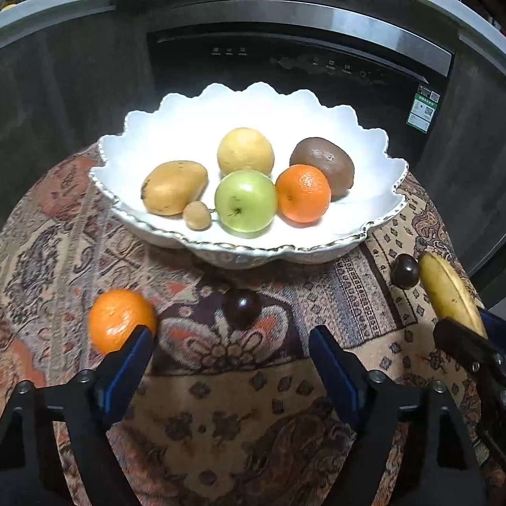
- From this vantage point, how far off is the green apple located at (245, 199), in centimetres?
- about 16.2 cm
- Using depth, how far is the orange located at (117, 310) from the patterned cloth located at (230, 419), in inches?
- about 3.7 in
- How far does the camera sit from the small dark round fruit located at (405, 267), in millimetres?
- about 156 mm
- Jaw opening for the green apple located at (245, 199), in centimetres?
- about 4.6 cm
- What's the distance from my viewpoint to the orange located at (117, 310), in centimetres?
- about 12.9 cm
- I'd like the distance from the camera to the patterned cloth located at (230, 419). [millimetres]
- about 123 mm
